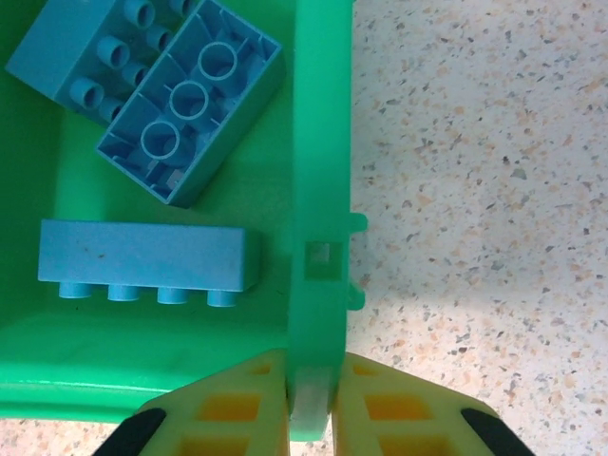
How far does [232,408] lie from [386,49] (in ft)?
0.45

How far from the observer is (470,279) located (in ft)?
0.46

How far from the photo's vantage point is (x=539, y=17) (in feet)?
0.46

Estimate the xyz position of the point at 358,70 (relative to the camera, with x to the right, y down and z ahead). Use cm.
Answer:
(2.1, -6.3, 14.5)

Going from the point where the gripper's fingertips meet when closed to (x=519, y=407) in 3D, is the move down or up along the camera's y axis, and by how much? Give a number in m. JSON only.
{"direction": "down", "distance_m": 0.030}

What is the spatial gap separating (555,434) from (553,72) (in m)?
0.14

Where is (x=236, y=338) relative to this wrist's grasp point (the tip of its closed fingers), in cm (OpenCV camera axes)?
(-2.5, 0.2, 3.3)

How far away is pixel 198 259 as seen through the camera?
0.359 feet

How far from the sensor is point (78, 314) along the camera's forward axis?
0.432 feet

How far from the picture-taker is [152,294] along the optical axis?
0.443 feet

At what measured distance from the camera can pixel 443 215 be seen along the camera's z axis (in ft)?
0.46

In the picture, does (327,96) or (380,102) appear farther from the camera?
(380,102)

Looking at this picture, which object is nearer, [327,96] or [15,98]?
[327,96]

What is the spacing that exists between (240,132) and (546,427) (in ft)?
0.51

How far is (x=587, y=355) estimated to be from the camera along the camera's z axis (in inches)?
5.30

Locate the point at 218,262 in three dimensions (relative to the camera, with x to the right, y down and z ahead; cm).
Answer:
(-2.5, 0.9, 10.9)

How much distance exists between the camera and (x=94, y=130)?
0.14m

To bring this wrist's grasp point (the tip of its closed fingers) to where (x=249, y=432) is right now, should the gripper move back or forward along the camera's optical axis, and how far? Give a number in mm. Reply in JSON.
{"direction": "back", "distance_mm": 36}

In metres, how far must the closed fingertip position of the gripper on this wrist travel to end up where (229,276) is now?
0.04

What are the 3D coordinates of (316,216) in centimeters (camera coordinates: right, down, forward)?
(0.2, -0.3, 6.3)

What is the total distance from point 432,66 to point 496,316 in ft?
0.32

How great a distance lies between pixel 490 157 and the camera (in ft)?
0.46

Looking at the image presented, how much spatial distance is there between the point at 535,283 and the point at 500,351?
29 mm

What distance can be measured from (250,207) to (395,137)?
62mm

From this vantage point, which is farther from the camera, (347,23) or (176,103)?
(176,103)

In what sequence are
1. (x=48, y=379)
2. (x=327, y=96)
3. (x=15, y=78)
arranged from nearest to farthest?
(x=327, y=96), (x=48, y=379), (x=15, y=78)

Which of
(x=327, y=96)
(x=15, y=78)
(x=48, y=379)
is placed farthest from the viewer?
(x=15, y=78)
